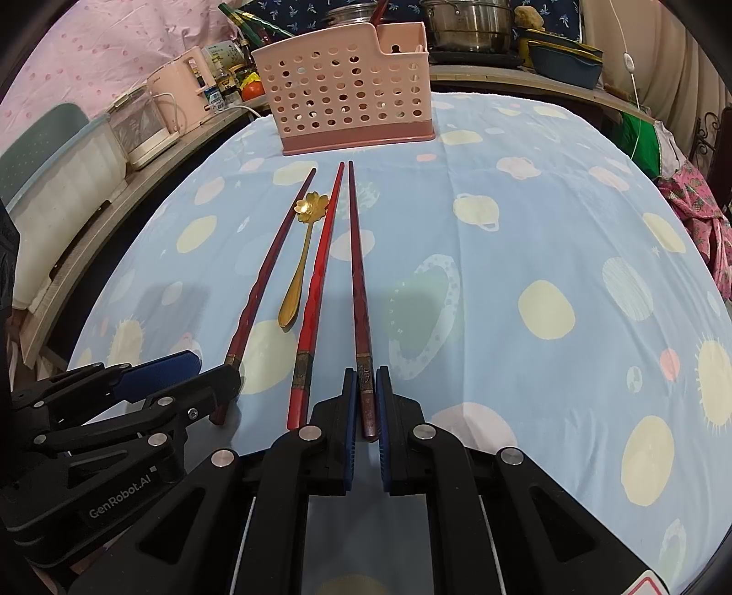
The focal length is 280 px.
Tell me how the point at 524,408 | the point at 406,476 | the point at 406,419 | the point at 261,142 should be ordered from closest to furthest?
the point at 406,476, the point at 406,419, the point at 524,408, the point at 261,142

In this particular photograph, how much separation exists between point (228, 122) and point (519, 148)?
592 millimetres

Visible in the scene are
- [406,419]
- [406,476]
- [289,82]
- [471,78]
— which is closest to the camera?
[406,476]

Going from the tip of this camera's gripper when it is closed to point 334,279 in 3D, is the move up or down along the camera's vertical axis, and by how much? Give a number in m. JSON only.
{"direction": "up", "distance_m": 0.053}

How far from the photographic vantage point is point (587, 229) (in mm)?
152

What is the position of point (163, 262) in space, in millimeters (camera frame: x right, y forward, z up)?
(-204, 227, 46)

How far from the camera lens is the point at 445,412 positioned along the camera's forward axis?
4.41 inches

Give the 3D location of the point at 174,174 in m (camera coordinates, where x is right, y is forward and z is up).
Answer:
(-0.360, 0.395, 0.249)

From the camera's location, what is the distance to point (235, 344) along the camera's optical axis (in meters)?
0.151

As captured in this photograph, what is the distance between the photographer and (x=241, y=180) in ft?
0.925

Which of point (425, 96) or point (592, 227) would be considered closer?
point (592, 227)

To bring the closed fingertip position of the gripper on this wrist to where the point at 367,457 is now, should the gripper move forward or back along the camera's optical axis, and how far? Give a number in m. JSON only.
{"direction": "back", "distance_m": 0.023}

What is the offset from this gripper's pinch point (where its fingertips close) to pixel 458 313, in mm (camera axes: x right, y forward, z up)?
(44, 8, 34)

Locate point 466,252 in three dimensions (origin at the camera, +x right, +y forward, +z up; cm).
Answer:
(5.8, 15.9, 3.3)

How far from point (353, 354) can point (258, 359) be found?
2.10 inches

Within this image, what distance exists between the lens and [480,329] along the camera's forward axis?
0.130 meters

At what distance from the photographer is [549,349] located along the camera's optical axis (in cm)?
11.6

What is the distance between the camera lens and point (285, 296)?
166mm

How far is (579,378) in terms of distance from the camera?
4.09 inches

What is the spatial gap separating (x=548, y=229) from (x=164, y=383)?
25.5 centimetres

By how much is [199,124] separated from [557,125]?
0.833 metres

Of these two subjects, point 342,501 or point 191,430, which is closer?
point 342,501

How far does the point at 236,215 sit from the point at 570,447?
11.75 inches

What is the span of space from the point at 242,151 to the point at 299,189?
210mm

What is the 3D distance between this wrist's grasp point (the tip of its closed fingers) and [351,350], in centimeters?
2.0

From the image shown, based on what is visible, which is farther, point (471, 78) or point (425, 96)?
point (471, 78)

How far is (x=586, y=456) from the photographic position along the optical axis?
0.273ft
